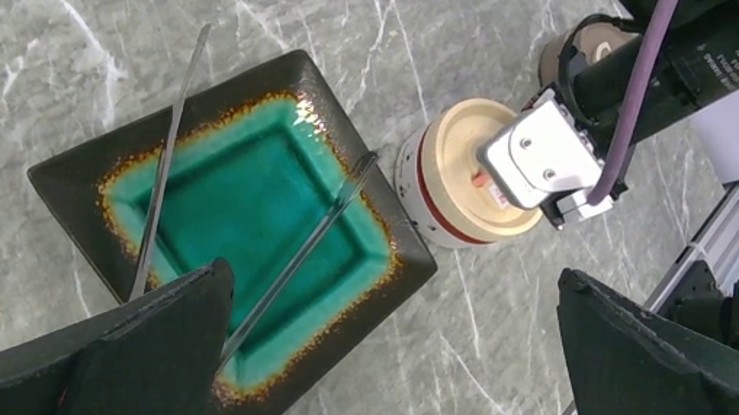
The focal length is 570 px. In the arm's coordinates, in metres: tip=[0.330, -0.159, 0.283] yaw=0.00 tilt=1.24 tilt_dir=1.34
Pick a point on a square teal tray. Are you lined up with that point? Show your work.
Square teal tray: at (267, 145)
Going straight down, the gripper lands at: (179, 336)
Error right in the picture ≈ 0.041 m
Error up in the picture ≈ 0.137 m
Picture right, in the arm's axes = (cos(yaw), sin(yaw)) = (cos(0.00), sin(0.00)) = (1.000, 0.000)
Picture up, in the arm's axes = (-sin(yaw), cos(yaw)) = (0.000, 1.000)
Move = error right × picture right + error up × picture up = 0.041 × (1.000, 0.000) + 0.137 × (0.000, 1.000) = (0.041, 0.137) m
Goal = tip + move = (0.330, -0.159) + (0.041, 0.137) = (0.371, -0.022) m
Distance to move = √(0.041² + 0.137²) = 0.143 m
Lined up (within 0.02 m)? 0.143 ≥ 0.02, so no
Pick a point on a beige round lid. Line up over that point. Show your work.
Beige round lid: at (474, 206)
Going straight down, the gripper lands at: (179, 336)
Error right in the picture ≈ 0.188 m
Error up in the picture ≈ 0.103 m
Picture right, in the arm's axes = (cos(yaw), sin(yaw)) = (cos(0.00), sin(0.00)) = (1.000, 0.000)
Picture up, in the arm's axes = (-sin(yaw), cos(yaw)) = (0.000, 1.000)
Move = error right × picture right + error up × picture up = 0.188 × (1.000, 0.000) + 0.103 × (0.000, 1.000) = (0.188, 0.103) m
Goal = tip + move = (0.330, -0.159) + (0.188, 0.103) = (0.518, -0.056) m
Distance to move = √(0.188² + 0.103²) = 0.214 m
Lined up before the move (within 0.02 m)? 0.214 ≥ 0.02, so no
